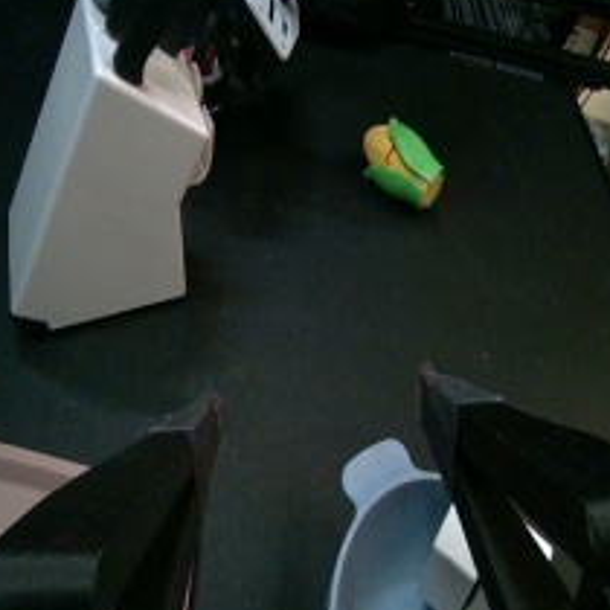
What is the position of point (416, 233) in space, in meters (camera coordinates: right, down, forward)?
(0.108, -0.051, 0.440)

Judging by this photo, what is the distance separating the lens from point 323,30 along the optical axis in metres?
0.588

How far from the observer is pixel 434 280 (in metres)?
0.414

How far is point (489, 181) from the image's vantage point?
496mm

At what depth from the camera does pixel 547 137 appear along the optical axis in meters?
0.554

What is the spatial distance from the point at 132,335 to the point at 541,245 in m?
0.393

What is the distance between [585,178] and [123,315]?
511mm

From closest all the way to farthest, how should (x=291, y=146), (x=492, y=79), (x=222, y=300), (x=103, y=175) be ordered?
(x=103, y=175), (x=222, y=300), (x=291, y=146), (x=492, y=79)

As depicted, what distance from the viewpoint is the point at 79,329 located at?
340 millimetres

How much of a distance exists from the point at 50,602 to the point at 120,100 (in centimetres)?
23.9

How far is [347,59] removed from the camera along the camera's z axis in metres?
0.568

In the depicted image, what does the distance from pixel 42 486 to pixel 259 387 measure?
14.7 cm

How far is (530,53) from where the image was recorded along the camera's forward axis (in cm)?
62.6

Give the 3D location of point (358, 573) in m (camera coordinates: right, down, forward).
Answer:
(0.029, 0.110, 0.242)

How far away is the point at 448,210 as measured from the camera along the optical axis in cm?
46.2

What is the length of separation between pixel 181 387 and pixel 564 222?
413 millimetres

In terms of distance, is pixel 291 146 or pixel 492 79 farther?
pixel 492 79

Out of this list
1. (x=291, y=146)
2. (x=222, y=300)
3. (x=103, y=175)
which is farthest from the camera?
(x=291, y=146)

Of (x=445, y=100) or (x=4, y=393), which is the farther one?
(x=445, y=100)

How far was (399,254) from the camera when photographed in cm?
42.4

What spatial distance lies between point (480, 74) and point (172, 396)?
0.510 m

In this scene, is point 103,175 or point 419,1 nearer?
point 103,175

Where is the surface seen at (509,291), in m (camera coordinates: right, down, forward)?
(0.191, -0.009, 0.422)
